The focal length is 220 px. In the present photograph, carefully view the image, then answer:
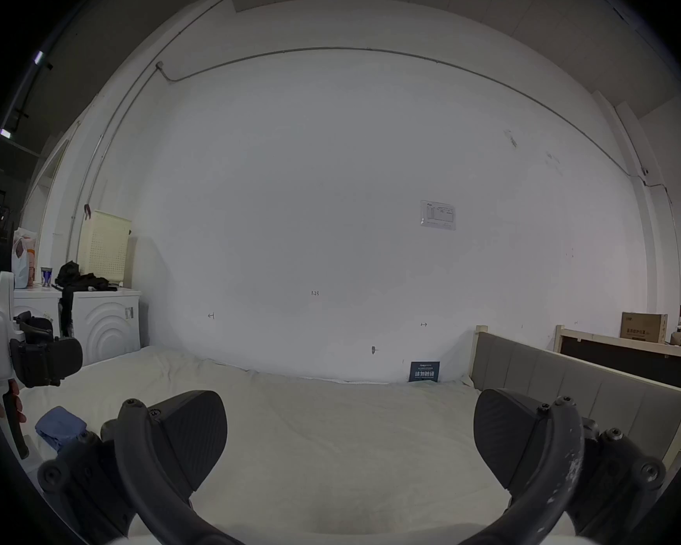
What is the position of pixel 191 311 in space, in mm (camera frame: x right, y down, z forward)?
(-961, 234, 1211)

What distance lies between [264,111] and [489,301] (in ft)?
6.61

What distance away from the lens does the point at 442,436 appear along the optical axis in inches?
21.71

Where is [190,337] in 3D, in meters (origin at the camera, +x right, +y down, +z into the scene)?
(-0.987, 0.408, 1.193)

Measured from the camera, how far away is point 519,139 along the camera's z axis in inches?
48.53

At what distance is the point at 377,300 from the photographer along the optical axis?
117.5cm

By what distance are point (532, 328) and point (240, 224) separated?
2.04 m

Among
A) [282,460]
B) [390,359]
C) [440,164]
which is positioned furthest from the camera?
[440,164]

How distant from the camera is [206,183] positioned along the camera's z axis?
1282 millimetres

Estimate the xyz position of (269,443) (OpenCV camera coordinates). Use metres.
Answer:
(-0.221, 0.506, 0.510)

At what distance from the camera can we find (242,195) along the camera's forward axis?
126.0 cm

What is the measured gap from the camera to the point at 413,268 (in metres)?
1.18

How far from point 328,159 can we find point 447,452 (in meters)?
1.52

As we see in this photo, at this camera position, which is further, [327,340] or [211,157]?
[211,157]

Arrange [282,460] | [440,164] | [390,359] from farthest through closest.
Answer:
[440,164], [390,359], [282,460]

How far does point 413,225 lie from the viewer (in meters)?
1.20

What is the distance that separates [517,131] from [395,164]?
1308 millimetres

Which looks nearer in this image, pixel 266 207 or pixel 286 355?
pixel 286 355

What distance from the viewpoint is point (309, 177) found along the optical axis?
1250 mm

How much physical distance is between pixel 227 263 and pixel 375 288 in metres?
0.88

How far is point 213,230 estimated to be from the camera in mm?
1250

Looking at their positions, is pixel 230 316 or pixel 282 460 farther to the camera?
pixel 230 316

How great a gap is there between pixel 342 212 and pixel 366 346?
0.76 m
